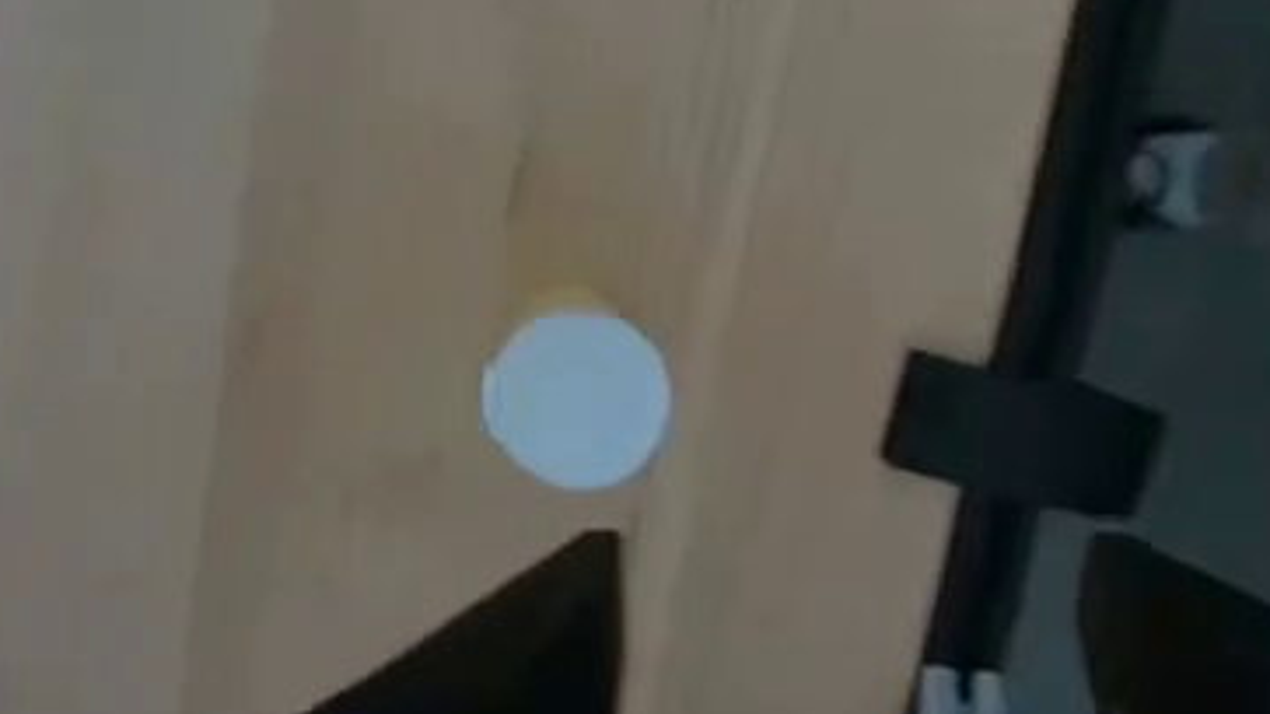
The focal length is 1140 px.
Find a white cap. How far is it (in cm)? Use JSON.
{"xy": [575, 404], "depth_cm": 16.5}
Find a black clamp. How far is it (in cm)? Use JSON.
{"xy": [1023, 432], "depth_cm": 23.8}
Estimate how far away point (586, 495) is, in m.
0.23
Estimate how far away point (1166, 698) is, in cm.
8.9
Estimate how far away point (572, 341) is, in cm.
16.4
